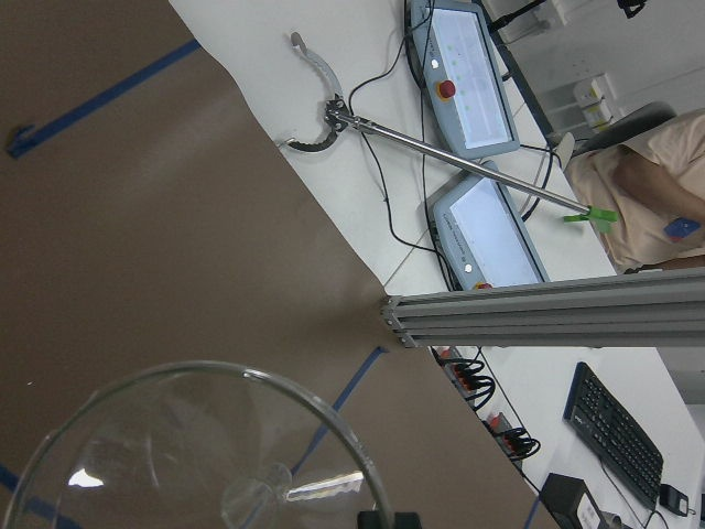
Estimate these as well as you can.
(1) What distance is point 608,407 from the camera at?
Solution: 1165 millimetres
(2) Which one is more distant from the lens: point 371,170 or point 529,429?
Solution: Point 529,429
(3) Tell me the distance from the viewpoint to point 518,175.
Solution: 1082 millimetres
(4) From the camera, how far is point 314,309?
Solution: 591 millimetres
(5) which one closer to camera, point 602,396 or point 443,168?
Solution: Point 443,168
